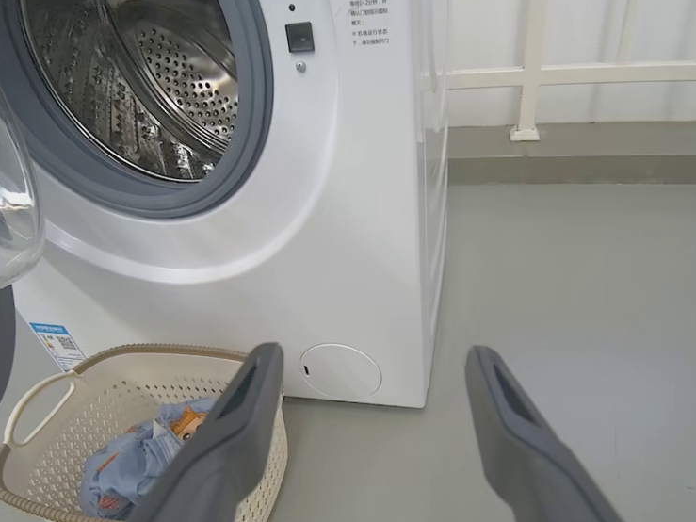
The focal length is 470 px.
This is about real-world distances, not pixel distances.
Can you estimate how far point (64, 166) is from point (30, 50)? 5.1 inches
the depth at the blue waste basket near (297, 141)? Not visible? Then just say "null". null
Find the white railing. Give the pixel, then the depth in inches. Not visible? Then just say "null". (604, 76), 42.9 inches
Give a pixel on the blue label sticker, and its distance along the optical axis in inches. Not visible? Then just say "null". (57, 344), 27.1 inches
